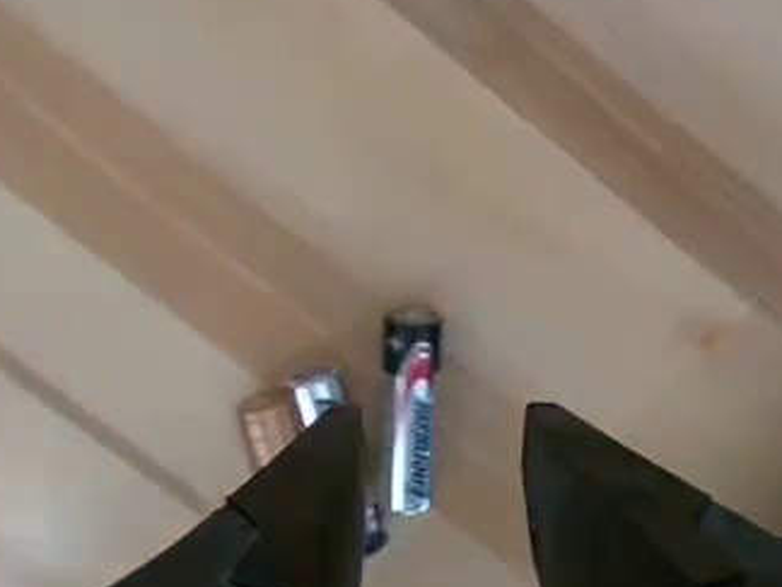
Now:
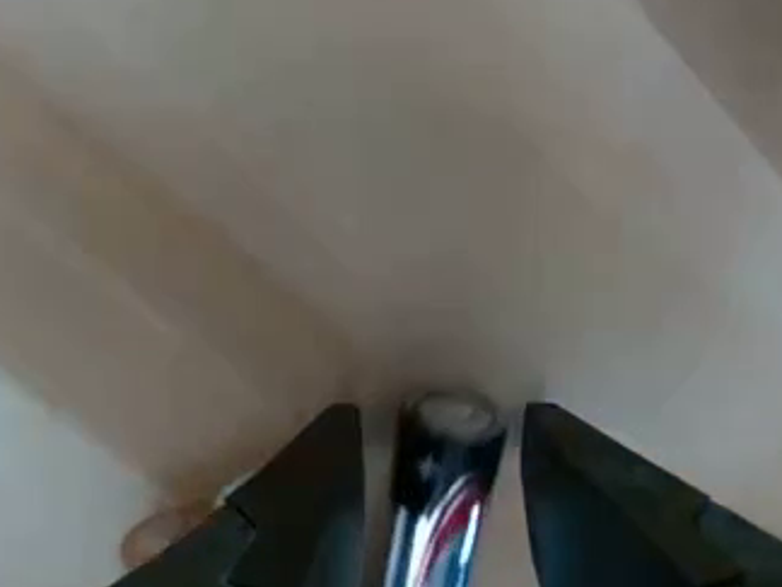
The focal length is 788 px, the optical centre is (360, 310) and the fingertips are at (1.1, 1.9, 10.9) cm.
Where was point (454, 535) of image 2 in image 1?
[418, 384]
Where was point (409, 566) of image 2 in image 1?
[393, 408]
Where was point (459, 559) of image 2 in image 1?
[424, 399]
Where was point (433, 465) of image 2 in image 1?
[399, 341]
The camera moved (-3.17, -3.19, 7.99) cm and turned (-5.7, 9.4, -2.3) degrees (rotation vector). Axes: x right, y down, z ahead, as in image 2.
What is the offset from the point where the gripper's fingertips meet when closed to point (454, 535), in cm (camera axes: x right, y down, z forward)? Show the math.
In image 1: (418, 384)
Lens distortion: small
Corrected for the turn = (418, 384) rotated by (5.7, -9.4, 2.3) degrees = (287, 305)
Parallax in y = 305 - 535 = -230 px
Pixels from centre = 305 - 310 = -5 px
Depth = (focal length · move down - pixels from centre · move ahead) / parallax = (788 · (-3.19) - (-5) · 7.99) / (-230) = (-2513.72 - (-39.95)) / (-230) = -2473.77 / (-230) = 10.8 cm
Right of the camera = (x - centre x) · depth / focal length = (454 - 360) · 10.8 / 788 = 1.3 cm
Down from the camera = (y - centre y) · depth / focal length = (535 - 310) · 10.8 / 788 = 3.1 cm
Offset = (right, down, depth) - fingertips = (1.3, 3.1, 10.8) - (1.1, 1.9, 10.9) = (0.2, 1.2, -0.1) cm
Would the fingertips close on that exact spot? maybe
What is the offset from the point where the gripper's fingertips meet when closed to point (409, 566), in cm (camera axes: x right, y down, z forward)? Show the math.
In image 1: (393, 408)
Lens distortion: small
Corrected for the turn = (393, 408) rotated by (5.7, -9.4, 2.3) degrees = (261, 328)
Parallax in y = 328 - 566 = -238 px
Pixels from centre = 328 - 310 = 18 px
Depth = (focal length · move down - pixels from centre · move ahead) / parallax = (788 · (-3.19) - 18 · 7.99) / (-238) = (-2513.72 - 143.82) / (-238) = -2657.54 / (-238) = 11.2 cm
Right of the camera = (x - centre x) · depth / focal length = (409 - 360) · 11.2 / 788 = 0.7 cm
Down from the camera = (y - centre y) · depth / focal length = (566 - 310) · 11.2 / 788 = 3.6 cm
Offset = (right, down, depth) - fingertips = (0.7, 3.6, 11.2) - (1.1, 1.9, 10.9) = (-0.4, 1.7, 0.3) cm
Would the fingertips close on that exact spot? maybe
